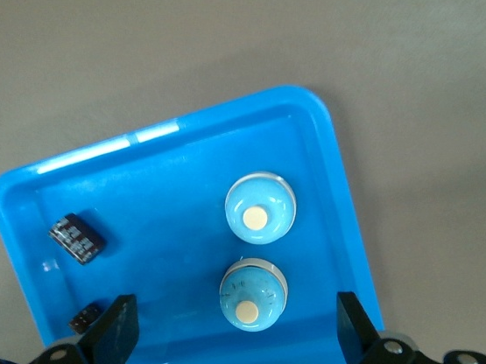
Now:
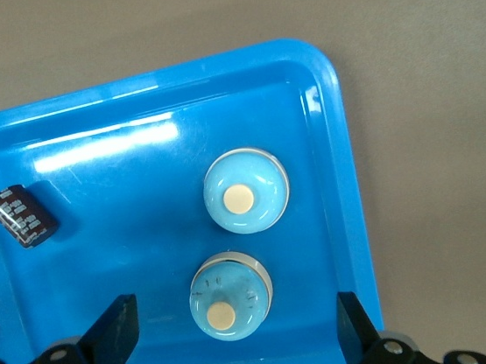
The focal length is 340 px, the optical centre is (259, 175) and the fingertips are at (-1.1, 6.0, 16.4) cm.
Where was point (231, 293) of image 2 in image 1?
[253, 293]
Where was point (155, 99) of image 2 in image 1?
[178, 138]
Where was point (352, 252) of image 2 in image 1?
[350, 256]
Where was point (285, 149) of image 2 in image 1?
[290, 170]
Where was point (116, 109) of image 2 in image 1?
[146, 148]
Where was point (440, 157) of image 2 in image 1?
[421, 169]
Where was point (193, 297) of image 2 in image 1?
[223, 297]
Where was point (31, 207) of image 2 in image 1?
[84, 231]
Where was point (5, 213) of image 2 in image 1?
[65, 238]
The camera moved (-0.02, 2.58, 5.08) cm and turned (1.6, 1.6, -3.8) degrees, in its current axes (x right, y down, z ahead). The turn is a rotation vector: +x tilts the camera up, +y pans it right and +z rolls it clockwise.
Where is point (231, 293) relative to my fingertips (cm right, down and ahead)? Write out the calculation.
Same point in image 1: (253, 293)
Lens distortion: small
Without the rotation = (253, 293) rotated by (-1.6, -1.6, 3.8) degrees = (235, 303)
Parallax in y = 303 - 293 = 10 px
Pixels from centre = 303 - 175 = 128 px
Depth = (focal length × move down - pixels from centre × move ahead) / parallax = (340 × 2.58 - 128 × 5.08) / 10 = (877.2 - 650.24) / 10 = 226.96 / 10 = 22.7 cm
Right of the camera = (x - centre x) × depth / focal length = (231 - 259) × 22.7 / 340 = -1.9 cm
Down from the camera = (y - centre y) × depth / focal length = (293 - 175) × 22.7 / 340 = 7.9 cm
From the fingertips = (right, down, depth) - fingertips = (-1.9, 7.9, 22.7) - (-1.1, 6.0, 16.4) = (-0.8, 1.9, 6.3) cm
Between the fingers? no
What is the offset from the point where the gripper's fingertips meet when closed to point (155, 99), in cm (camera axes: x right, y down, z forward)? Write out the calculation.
Same point in image 1: (178, 138)
Lens distortion: small
Without the rotation = (178, 138) rotated by (-1.6, -1.6, 3.8) degrees = (170, 142)
Parallax in y = 142 - 99 = 43 px
Pixels from centre = 142 - 175 = -33 px
Depth = (focal length × move down - pixels from centre × move ahead) / parallax = (340 × 2.58 - (-33) × 5.08) / 43 = (877.2 - (-167.64)) / 43 = 1044.84 / 43 = 24.3 cm
Right of the camera = (x - centre x) × depth / focal length = (155 - 259) × 24.3 / 340 = -7.4 cm
Down from the camera = (y - centre y) × depth / focal length = (99 - 175) × 24.3 / 340 = -5.4 cm
From the fingertips = (right, down, depth) - fingertips = (-7.4, -5.4, 24.3) - (-1.1, 6.0, 16.4) = (-6.3, -11.4, 7.9) cm
Between the fingers? no
